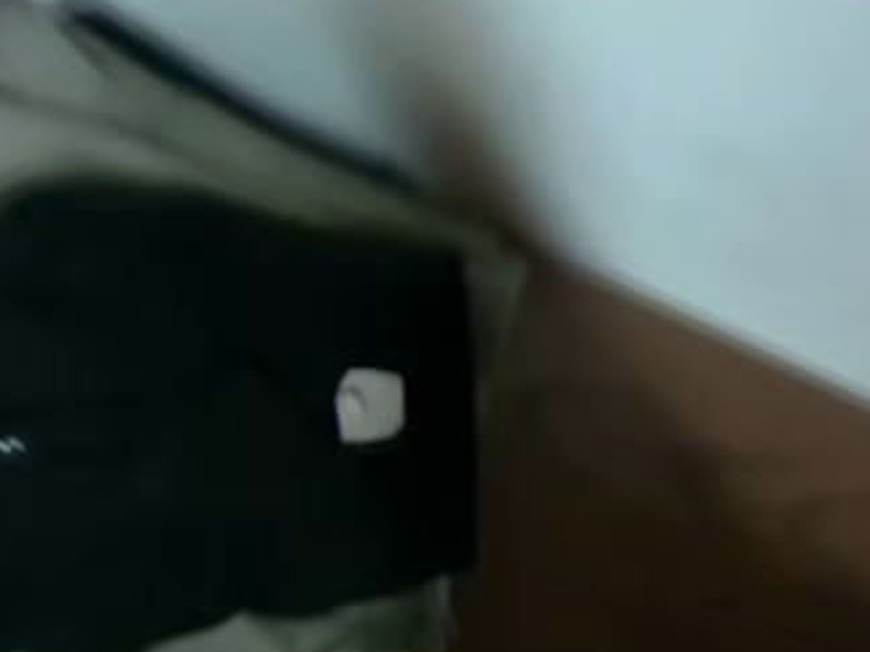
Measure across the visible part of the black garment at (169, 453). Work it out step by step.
True size ≈ 18.1 cm
Edges: (169, 191), (169, 634)
Size in the image = 634 − 191 = 443 px
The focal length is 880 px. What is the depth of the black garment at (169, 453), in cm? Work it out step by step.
Depth = focal length × true size ÷ size in the image = 880 × 18.1 ÷ 443 = 36.0 cm
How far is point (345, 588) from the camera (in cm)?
37.9
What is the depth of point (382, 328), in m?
0.368
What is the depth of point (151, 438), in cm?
33.0
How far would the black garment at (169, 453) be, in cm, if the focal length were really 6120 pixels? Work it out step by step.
Depth = focal length × true size ÷ size in the image = 6120 × 18.1 ÷ 443 = 250.0 cm
